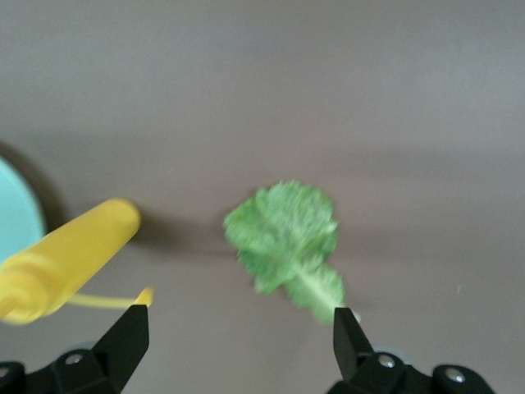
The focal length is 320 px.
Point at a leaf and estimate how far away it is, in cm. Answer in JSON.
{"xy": [281, 230], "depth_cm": 32.6}
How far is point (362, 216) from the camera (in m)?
0.337
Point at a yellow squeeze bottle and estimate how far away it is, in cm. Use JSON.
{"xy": [41, 277], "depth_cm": 20.7}
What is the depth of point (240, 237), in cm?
32.6
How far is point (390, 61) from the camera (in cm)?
29.3
